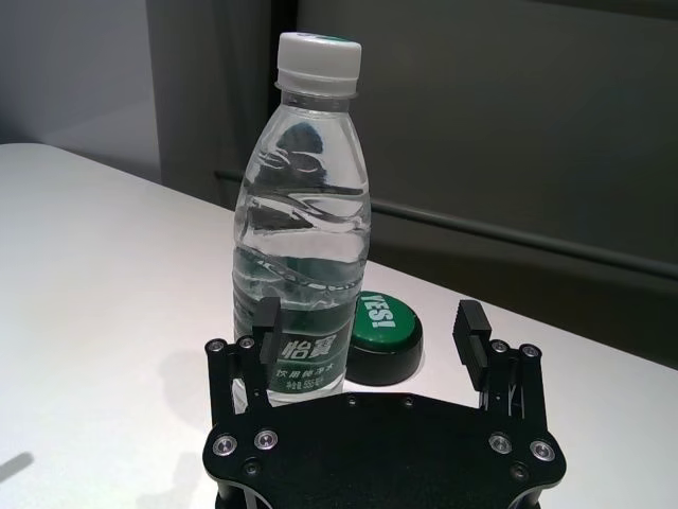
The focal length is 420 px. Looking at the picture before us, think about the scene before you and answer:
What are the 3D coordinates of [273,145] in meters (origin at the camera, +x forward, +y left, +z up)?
(0.156, 0.025, 0.042)

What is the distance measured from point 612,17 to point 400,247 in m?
0.54

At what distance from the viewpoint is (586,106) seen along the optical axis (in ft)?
2.31

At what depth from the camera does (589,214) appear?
78.5cm

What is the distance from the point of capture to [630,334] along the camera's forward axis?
872mm

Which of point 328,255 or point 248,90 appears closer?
point 328,255

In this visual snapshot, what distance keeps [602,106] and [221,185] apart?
0.67 m

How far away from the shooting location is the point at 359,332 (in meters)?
0.30

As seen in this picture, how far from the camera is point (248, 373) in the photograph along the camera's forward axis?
13.5 centimetres

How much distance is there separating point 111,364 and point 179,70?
43.4cm

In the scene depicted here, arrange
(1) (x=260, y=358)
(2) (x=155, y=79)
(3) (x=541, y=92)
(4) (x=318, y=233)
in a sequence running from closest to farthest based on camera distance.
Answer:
1. (1) (x=260, y=358)
2. (4) (x=318, y=233)
3. (2) (x=155, y=79)
4. (3) (x=541, y=92)

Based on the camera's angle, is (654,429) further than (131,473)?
Yes

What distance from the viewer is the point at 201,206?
51.6 centimetres

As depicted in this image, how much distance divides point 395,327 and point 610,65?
0.65 metres

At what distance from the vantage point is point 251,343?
0.15 metres

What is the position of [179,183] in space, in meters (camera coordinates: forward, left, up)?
(0.628, 0.244, 0.113)

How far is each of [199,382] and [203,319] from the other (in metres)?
0.07

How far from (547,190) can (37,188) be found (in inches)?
31.89

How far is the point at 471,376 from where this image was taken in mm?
151

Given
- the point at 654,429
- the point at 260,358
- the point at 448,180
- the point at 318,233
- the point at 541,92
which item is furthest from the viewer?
the point at 448,180

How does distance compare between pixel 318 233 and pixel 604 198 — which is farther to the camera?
pixel 604 198

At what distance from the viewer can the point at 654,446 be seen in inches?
11.40

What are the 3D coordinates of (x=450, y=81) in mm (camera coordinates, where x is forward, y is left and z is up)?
(744, -196, 319)
